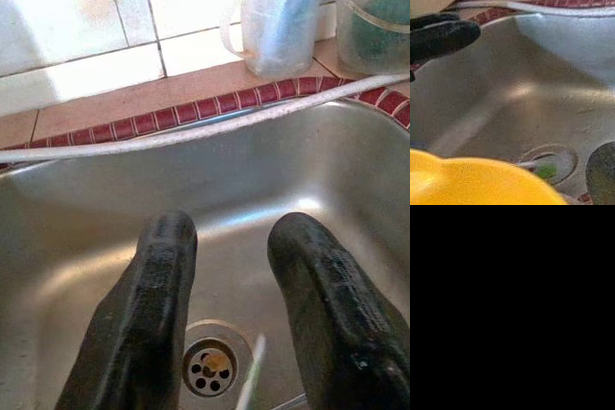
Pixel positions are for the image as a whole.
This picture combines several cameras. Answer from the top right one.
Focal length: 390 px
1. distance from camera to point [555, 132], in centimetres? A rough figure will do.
approximately 58 cm
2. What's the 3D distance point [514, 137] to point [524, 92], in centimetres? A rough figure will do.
approximately 9 cm
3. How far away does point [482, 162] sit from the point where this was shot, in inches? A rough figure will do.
approximately 7 in
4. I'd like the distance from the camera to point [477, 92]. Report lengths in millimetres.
approximately 655 mm
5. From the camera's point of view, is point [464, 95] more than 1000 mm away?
no
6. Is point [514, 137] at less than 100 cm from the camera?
yes
